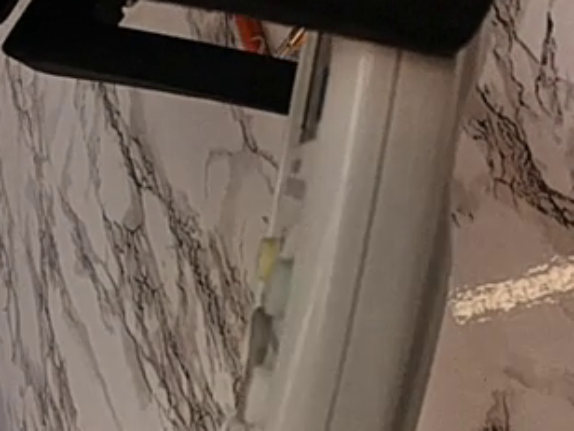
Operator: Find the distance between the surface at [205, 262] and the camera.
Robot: roughly 31.8 centimeters
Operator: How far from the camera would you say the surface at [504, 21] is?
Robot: roughly 19.1 centimeters
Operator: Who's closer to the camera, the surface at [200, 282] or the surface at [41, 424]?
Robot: the surface at [200, 282]
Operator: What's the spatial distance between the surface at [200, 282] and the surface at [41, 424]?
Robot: roughly 31.9 centimeters
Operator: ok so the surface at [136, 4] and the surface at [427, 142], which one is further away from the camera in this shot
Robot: the surface at [136, 4]
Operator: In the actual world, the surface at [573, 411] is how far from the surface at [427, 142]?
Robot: roughly 14.9 centimeters
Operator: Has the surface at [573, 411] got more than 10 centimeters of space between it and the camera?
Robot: yes
